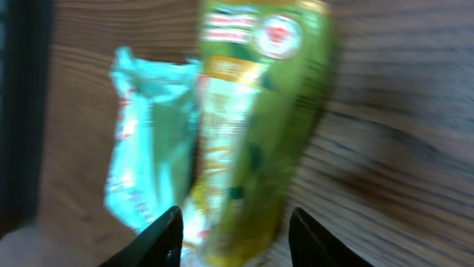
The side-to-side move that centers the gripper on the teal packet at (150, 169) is 1.9 inches to the left.
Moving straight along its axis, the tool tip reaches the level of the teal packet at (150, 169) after 1.8 inches.
